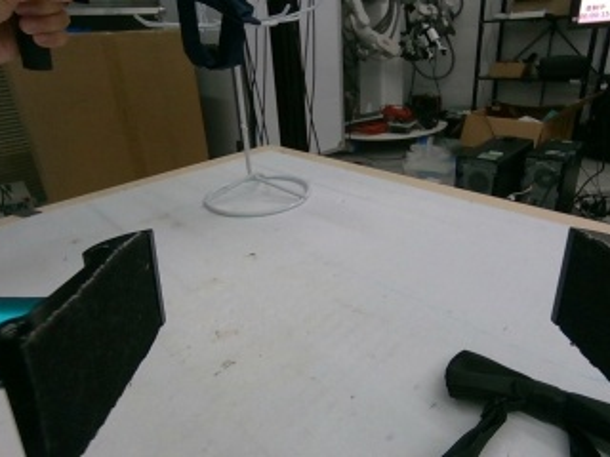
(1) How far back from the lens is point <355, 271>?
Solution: I'd say 0.36m.
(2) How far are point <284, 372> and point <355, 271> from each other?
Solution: About 0.13m.
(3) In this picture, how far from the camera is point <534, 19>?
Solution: It's 2.66m away.
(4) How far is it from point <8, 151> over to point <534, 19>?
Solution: That's roughly 3.34m.
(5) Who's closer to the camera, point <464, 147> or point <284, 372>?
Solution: Should be point <284, 372>.
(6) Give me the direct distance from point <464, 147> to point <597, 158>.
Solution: Somewhere around 0.75m.
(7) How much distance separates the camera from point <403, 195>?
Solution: Point <403, 195> sits about 0.51m away.
